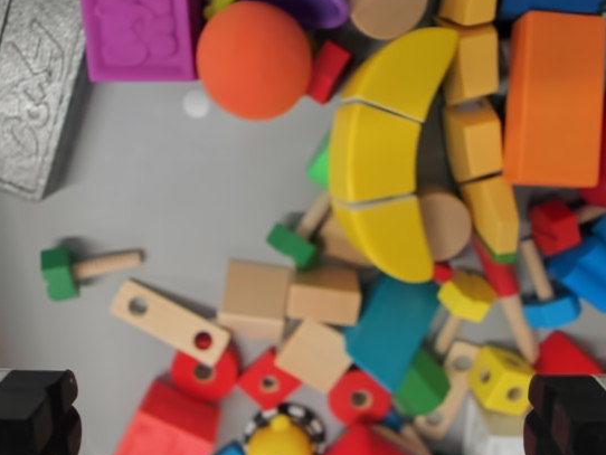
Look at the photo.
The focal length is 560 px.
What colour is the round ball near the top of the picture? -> The ball is orange.
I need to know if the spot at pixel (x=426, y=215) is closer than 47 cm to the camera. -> Yes
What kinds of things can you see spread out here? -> Wooden blocks, toy hammers, a toy banana, a ball, perforated strips and discs
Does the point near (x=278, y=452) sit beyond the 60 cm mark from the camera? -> No
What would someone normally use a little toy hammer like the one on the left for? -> It is normally used by children for pretend hammering and building play.
